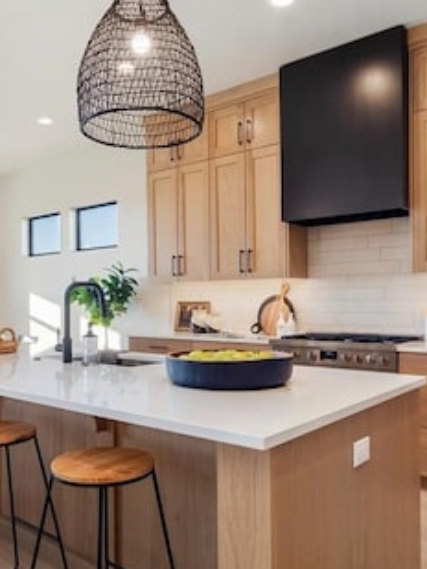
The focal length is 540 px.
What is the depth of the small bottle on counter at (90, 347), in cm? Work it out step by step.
Opposite edges: (90, 324), (90, 365)
Physical size ~ 18.9 cm
Apparent size = 365 - 324 = 41 px
Depth = focal length * physical size / apparent size = 540 * 18.9 / 41 = 248.9 cm
